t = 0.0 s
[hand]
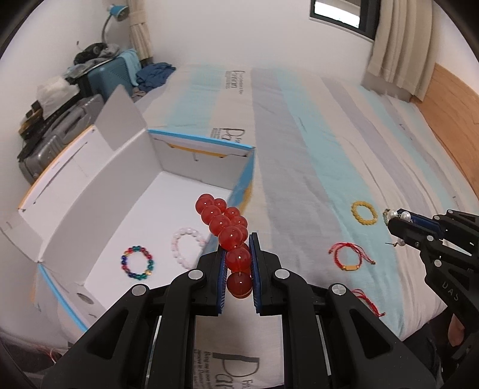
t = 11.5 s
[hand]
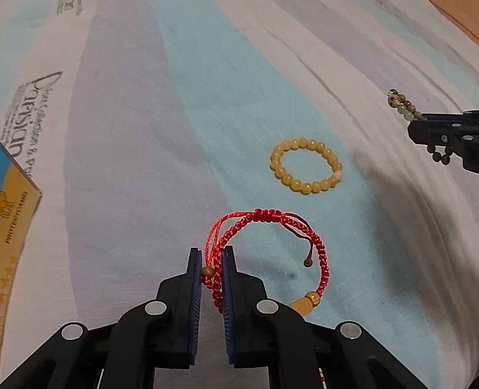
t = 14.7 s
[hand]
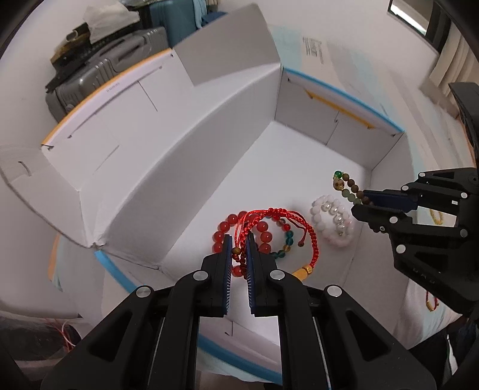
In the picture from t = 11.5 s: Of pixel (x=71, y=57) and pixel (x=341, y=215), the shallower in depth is pixel (x=341, y=215).
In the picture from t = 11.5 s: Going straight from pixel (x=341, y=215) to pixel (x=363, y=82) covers 246 millimetres.
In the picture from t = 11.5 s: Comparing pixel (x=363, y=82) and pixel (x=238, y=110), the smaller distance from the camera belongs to pixel (x=238, y=110).
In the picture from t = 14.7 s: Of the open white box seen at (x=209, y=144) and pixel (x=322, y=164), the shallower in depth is the open white box seen at (x=209, y=144).
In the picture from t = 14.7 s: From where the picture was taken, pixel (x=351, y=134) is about 256 millimetres away.
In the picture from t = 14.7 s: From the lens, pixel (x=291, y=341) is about 41 millimetres away.
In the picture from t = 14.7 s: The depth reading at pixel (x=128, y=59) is 354 millimetres.
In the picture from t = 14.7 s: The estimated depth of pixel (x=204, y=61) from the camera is 298 millimetres.
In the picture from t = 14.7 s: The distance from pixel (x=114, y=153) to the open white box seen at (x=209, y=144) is 215 millimetres.
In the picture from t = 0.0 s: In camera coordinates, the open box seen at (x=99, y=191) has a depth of 256 millimetres.
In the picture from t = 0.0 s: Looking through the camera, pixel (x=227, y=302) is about 243 millimetres away.
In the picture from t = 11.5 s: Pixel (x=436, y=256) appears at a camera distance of 217 millimetres.
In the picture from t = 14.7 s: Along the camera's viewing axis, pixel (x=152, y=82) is 294 millimetres out.
